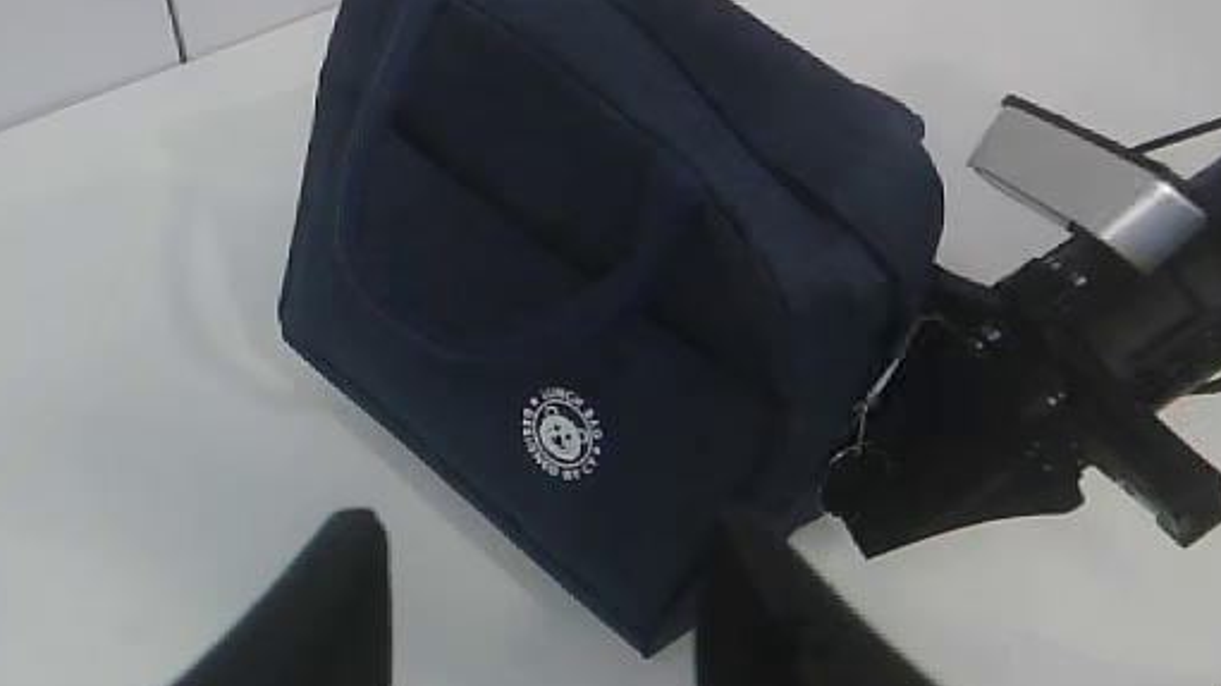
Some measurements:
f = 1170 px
Is the bag at pixel (610, 254) small enough across to fit a 0.16 m opening? (yes/no) Answer: No
Range to the bag at pixel (610, 254)? Answer: About 0.375 m
Estimate how far from the lens the small round white logo is. Answer: About 0.416 m
For the log: distance between the small round white logo at pixel (562, 433) and the bag at pixel (610, 254)? Answer: About 0.076 m
